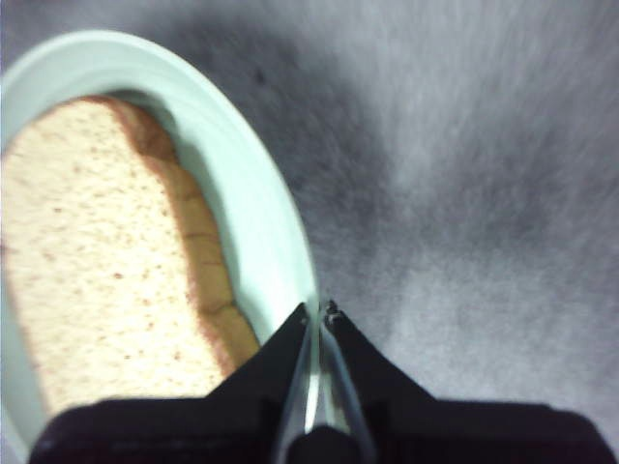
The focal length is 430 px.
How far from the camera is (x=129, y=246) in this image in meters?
0.17

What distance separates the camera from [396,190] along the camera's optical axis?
150mm

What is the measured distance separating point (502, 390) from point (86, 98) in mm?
184

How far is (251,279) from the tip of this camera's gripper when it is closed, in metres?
0.04

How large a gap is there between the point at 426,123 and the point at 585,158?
0.157ft

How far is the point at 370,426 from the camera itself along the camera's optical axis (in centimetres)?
6.9

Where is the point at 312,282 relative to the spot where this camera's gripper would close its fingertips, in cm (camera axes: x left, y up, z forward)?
(0.1, 1.1, -0.8)

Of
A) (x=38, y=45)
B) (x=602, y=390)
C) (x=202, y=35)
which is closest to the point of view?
(x=602, y=390)

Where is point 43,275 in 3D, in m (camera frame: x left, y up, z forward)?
(0.115, -0.019, 0.184)

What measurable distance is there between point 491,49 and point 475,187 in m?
0.04

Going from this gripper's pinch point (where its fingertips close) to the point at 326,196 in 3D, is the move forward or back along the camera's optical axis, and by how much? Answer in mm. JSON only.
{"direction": "forward", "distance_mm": 25}

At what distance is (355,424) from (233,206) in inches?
4.09

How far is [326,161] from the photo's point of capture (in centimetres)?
15.8

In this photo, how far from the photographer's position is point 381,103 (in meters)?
0.15

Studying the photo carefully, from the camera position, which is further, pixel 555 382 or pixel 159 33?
pixel 159 33

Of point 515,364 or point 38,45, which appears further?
point 38,45

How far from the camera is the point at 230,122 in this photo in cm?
14.6

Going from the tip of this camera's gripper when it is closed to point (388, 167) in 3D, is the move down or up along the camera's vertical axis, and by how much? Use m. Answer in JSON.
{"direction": "up", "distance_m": 0.048}

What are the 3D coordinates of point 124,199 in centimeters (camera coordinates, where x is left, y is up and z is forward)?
(7.3, 1.2, 16.6)

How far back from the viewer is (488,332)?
0.473 ft

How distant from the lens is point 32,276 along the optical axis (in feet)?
0.61

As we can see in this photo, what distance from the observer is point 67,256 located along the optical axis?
178mm

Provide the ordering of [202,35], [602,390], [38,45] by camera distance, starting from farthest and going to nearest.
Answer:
[38,45], [202,35], [602,390]

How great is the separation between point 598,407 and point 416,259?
7.1cm

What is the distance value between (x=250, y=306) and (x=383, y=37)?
107mm

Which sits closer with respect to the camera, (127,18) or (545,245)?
(545,245)

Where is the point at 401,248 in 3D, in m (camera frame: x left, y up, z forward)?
(-0.029, -0.006, 0.152)
